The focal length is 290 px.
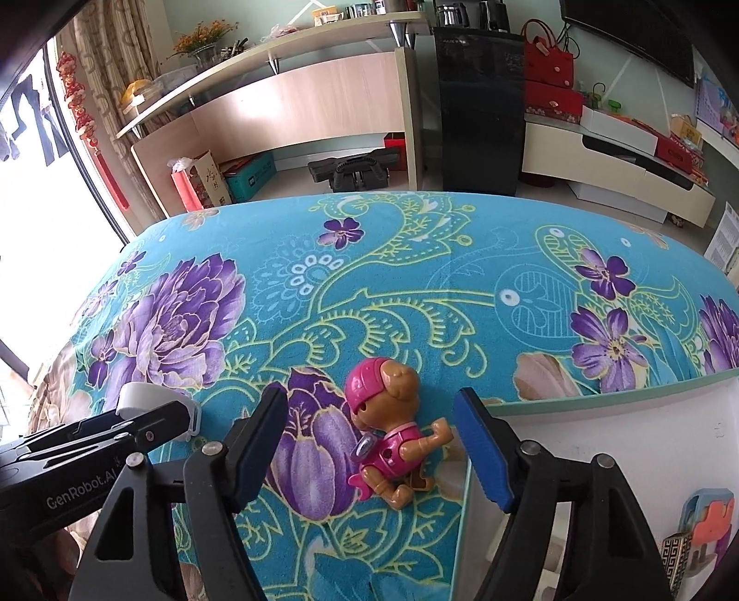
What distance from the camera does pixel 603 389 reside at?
0.442 ft

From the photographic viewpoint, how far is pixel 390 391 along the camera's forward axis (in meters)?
0.13

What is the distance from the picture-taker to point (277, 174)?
151.2 cm

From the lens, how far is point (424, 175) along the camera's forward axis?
1156mm

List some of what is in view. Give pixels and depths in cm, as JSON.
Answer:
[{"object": "long wooden counter", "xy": [300, 111], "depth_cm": 105.8}, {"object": "red gift bag", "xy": [187, 190], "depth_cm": 105.2}, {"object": "teal box", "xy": [252, 178], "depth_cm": 134.2}, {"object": "black cabinet", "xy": [481, 107], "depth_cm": 76.6}]

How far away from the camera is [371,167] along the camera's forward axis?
91.1 centimetres

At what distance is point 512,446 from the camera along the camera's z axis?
0.07m

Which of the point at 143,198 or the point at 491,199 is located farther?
the point at 143,198

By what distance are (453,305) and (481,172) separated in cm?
106.3

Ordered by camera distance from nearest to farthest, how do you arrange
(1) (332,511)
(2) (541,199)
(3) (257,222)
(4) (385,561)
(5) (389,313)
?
(4) (385,561)
(1) (332,511)
(5) (389,313)
(3) (257,222)
(2) (541,199)

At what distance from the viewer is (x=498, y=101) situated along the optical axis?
0.72 meters

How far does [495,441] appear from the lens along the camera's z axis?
76mm

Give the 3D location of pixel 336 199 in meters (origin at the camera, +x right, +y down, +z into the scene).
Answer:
(-0.037, -0.135, 0.301)

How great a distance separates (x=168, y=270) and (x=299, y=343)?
24.0cm

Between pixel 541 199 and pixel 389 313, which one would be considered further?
pixel 541 199

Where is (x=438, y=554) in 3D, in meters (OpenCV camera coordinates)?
(0.035, 0.120, 0.103)

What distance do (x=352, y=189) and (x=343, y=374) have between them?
3.594ft

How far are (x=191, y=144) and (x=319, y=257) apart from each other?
1574 millimetres
